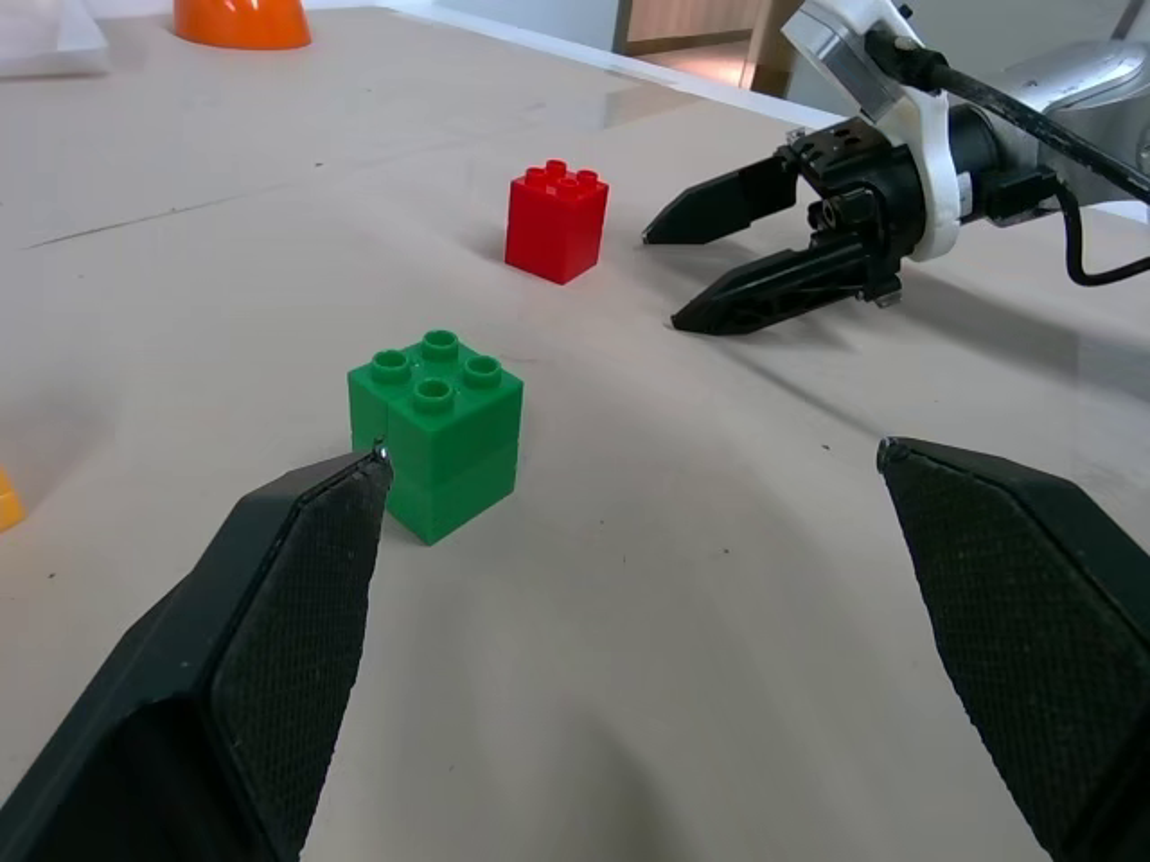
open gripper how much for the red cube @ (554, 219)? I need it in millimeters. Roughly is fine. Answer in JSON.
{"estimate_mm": 41}
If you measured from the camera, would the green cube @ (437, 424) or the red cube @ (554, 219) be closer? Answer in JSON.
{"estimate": "green cube"}
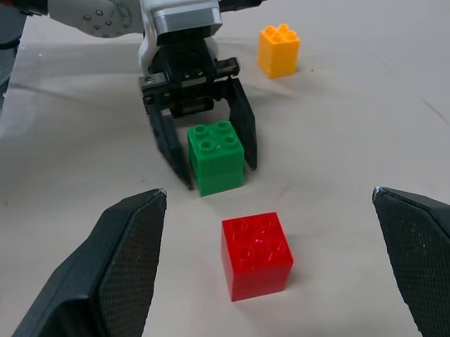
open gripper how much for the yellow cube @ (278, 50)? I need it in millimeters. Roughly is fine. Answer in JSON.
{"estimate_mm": 42}
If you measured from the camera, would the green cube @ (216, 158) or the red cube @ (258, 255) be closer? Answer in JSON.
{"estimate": "red cube"}
